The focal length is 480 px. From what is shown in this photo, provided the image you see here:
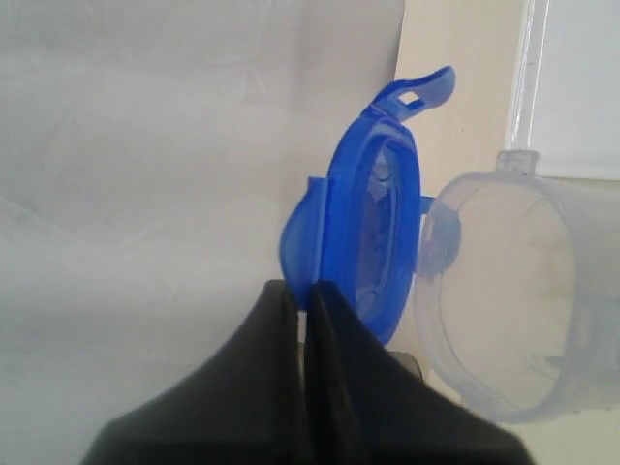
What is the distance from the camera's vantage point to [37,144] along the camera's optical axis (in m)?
0.506

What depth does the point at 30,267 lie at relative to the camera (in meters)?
0.513

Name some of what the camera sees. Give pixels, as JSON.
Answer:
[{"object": "blue lid", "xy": [373, 232]}]

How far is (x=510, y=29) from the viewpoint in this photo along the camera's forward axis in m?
0.397

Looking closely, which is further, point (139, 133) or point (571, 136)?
point (139, 133)

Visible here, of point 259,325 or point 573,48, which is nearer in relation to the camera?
point 259,325

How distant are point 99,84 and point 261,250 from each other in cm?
25.6

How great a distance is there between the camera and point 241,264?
1.890ft

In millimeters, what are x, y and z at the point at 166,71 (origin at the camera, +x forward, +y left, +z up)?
(529, 157, 154)

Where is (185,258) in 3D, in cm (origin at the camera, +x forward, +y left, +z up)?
(55.5, 14.3, -5.5)

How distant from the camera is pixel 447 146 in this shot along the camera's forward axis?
18.71 inches

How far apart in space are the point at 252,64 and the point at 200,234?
8.14 inches

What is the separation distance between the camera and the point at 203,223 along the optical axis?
1.829 ft

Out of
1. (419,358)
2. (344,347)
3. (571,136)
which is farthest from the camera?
(419,358)

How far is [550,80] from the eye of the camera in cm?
34.8

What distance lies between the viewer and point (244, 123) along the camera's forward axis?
1.829 feet

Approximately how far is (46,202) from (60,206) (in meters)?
0.014

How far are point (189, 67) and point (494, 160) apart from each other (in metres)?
0.339
